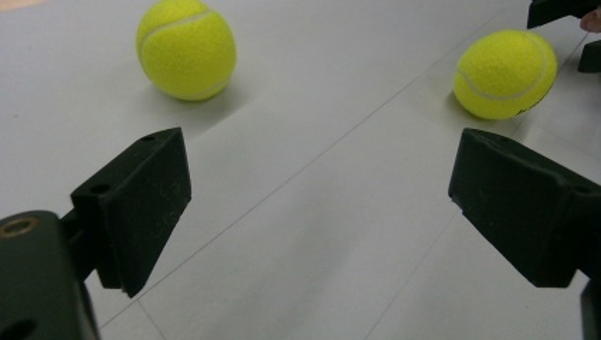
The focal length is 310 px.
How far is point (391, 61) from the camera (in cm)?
29.4
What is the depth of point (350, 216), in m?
0.19
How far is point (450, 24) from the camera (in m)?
0.35
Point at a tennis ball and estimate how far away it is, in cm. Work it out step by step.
Position in the image: (506, 72)
Endpoints: (505, 30), (505, 118)
Span in the image = 118 - 30 = 88 px
Real span ≈ 6.4 cm
Depth = focal length × real span / span in the image = 310 × 6.4 / 88 = 22.5 cm
